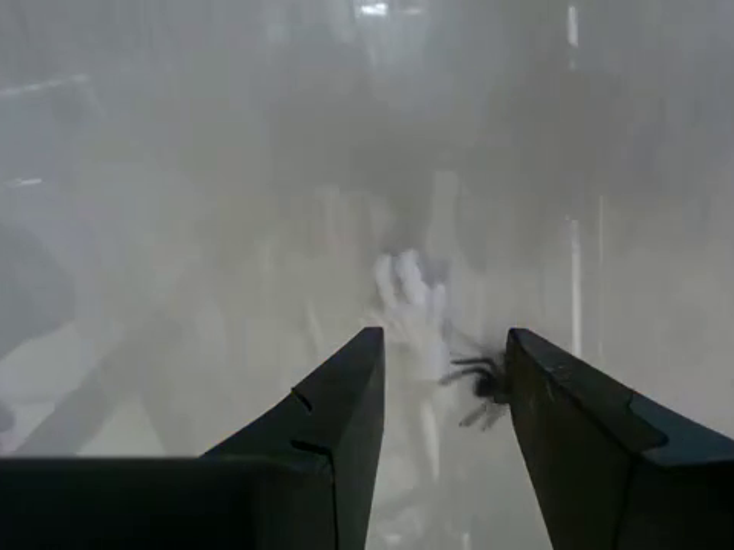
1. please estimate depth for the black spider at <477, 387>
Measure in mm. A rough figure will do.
about 145mm
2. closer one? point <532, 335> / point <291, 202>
point <532, 335>
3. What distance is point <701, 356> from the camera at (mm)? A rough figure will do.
about 125mm
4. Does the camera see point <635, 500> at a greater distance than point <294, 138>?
no
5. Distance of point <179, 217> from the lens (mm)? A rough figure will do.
about 132mm
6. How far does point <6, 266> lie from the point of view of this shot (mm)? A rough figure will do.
about 152mm
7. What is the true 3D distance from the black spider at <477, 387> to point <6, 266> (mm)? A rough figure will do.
about 141mm
